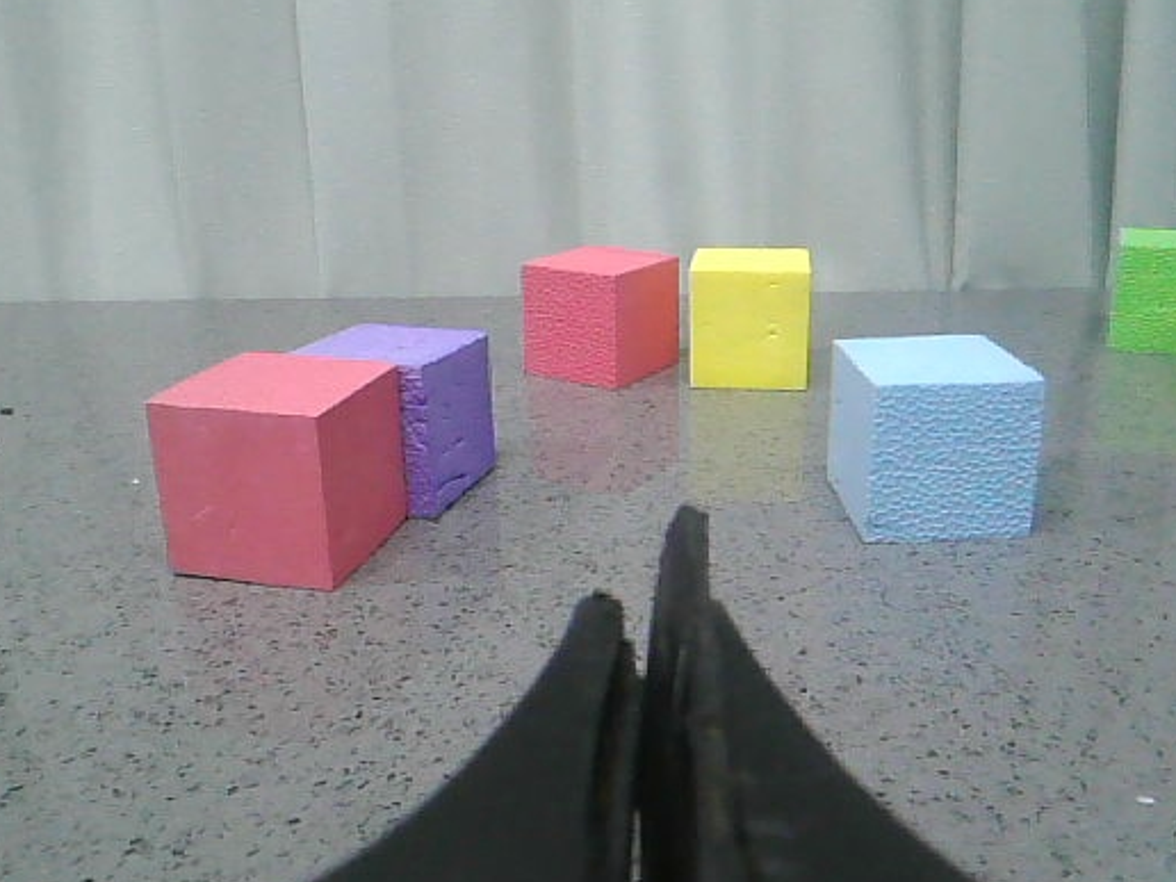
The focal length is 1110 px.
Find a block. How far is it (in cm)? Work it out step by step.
Position in the image: (279, 450)
Edge pixels: (157, 479), (400, 465)
Size in the image = √((400 - 157)² + (479 - 465)²) = 243 px
Actual size ≈ 7.9 cm
Depth = focal length · actual size / size in the image = 1110 · 7.9 / 243 = 36.1 cm
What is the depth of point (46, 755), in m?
0.284
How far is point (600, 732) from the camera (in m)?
0.086
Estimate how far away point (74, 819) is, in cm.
26.1
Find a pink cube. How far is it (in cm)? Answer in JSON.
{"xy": [602, 304], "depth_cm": 56.0}
